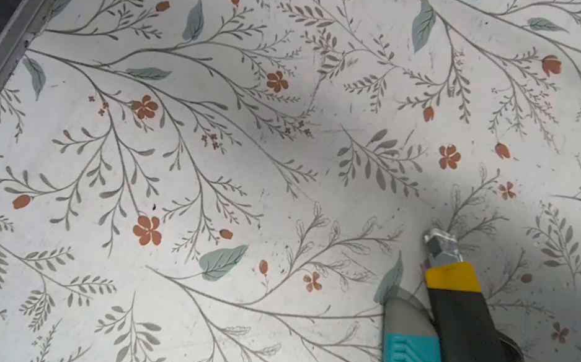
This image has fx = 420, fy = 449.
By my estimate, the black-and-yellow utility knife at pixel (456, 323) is 0.26 m from the camera.
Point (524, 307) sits 0.29 m from the camera.
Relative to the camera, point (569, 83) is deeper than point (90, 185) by 0.07 m.
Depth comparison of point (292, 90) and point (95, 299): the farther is point (292, 90).
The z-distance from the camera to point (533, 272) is 0.30 m.
